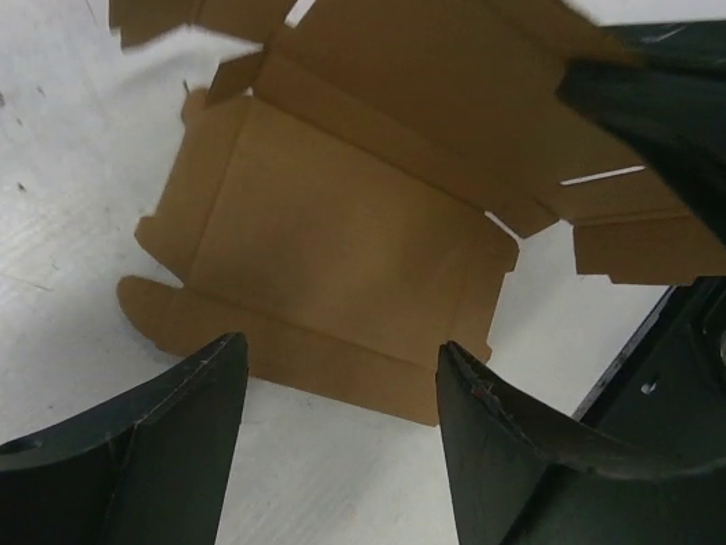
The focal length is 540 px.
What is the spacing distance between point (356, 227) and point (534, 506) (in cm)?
17.7

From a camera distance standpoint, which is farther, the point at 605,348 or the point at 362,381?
the point at 605,348

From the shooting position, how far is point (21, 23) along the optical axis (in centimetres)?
17.5

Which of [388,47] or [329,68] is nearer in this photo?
[388,47]

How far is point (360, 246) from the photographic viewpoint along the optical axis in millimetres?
234

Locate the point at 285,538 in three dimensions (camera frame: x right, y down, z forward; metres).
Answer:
(-0.032, 0.109, 0.215)

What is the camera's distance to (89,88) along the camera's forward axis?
0.606 feet

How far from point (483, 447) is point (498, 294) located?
191mm

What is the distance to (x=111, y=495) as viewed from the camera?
0.227ft

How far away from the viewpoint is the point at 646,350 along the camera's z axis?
1.107 feet

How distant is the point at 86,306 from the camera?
182 mm

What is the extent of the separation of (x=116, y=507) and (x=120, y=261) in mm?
133

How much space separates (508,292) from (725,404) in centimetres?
22.2

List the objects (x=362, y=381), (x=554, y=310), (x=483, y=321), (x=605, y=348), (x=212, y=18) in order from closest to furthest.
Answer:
(x=212, y=18) < (x=362, y=381) < (x=483, y=321) < (x=554, y=310) < (x=605, y=348)

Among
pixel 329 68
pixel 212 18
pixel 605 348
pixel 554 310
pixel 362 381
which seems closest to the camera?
pixel 212 18

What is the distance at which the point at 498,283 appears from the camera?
0.274m

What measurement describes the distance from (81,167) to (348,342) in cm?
12.2

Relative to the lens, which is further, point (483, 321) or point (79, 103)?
point (483, 321)

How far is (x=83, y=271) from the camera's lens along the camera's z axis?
182 millimetres

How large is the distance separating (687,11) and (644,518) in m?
0.424

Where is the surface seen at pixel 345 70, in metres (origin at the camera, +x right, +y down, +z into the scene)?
(-0.006, -0.070, 0.188)

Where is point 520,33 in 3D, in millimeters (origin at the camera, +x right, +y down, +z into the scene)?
(41, -62, 141)

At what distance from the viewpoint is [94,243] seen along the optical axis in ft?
0.604
